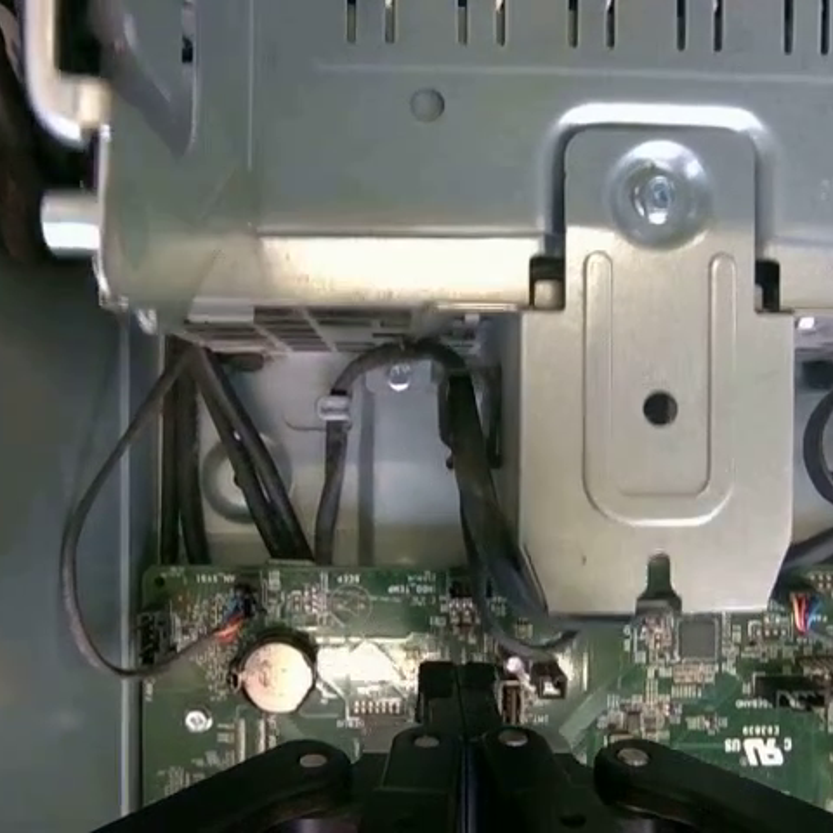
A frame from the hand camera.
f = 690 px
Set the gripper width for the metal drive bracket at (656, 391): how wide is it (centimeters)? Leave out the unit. 4.8
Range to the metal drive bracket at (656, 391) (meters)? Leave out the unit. 0.118
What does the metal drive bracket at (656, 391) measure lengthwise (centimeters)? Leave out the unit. 7.4
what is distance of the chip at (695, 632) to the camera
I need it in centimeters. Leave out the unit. 20.2
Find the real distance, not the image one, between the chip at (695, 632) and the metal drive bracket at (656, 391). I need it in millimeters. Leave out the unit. 115
